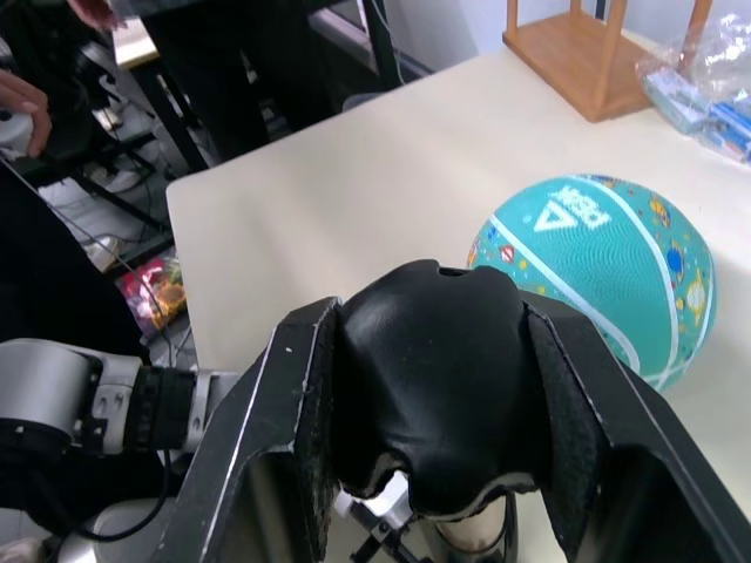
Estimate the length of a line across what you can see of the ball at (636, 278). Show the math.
True size: about 15.8 cm
Opposite edges: (512, 197), (711, 327)
Size in pixels = sqrt((711 - 512)^2 + (327 - 197)^2) = 238 px
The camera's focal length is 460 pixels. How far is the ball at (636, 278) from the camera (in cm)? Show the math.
Distance from the camera = focal length * true size / size in pixels = 460 * 15.8 / 238 = 30.5 cm
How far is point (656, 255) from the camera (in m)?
0.273
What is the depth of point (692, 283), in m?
0.280
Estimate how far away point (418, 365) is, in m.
0.074
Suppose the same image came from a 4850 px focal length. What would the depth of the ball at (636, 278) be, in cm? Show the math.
Distance from the camera = focal length * true size / size in pixels = 4850 * 15.8 / 238 = 322.0 cm
